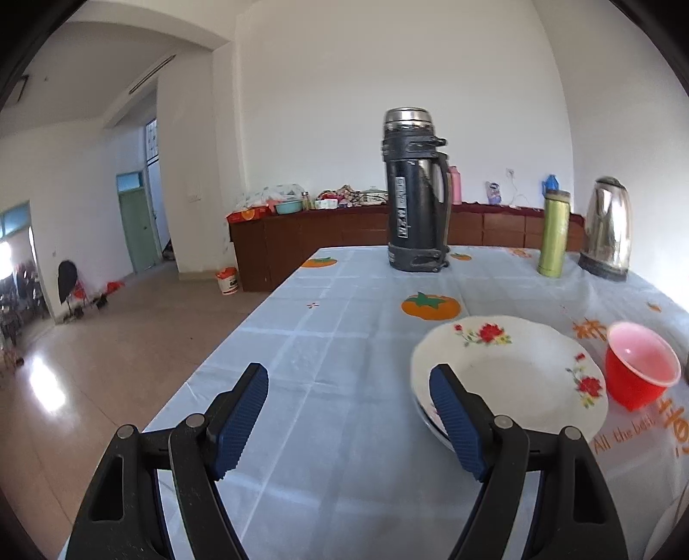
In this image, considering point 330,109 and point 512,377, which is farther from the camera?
point 330,109

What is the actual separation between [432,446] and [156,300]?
3.743 metres

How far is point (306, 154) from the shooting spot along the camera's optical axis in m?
2.413

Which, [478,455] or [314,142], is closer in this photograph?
[478,455]

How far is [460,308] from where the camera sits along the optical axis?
1.196ft

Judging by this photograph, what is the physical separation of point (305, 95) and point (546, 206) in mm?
2694

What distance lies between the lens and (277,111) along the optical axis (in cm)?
226.1

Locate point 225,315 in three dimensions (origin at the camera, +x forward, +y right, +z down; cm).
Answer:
(231.8, -115.2, 17.2)

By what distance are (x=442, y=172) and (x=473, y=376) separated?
37.7 centimetres

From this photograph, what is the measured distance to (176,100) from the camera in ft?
7.594

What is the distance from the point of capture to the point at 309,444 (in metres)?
0.185

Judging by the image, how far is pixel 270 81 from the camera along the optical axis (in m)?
2.109

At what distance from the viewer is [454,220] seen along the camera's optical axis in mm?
2000

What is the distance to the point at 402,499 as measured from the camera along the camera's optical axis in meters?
0.133

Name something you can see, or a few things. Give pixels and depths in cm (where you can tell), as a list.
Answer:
- tall black thermos (414, 190): 45.7 cm
- plastic bowl (637, 374)
- table (327, 345): 31.3 cm
- green bottle (555, 233): 40.5 cm
- steel kettle (608, 228)
- top plate (508, 379): 20.2 cm

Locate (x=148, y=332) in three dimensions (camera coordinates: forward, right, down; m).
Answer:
(2.086, -1.991, 0.358)

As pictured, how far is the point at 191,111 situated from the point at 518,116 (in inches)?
150.30

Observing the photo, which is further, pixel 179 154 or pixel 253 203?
pixel 179 154
